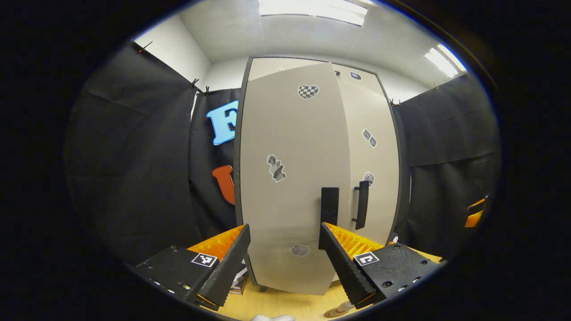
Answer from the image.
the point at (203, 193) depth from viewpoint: 0.865 m
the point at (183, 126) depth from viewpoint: 0.722 m
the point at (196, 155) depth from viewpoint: 0.850 m
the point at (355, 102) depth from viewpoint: 0.313 m
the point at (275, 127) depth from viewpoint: 0.292 m
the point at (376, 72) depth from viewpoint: 1.413 m
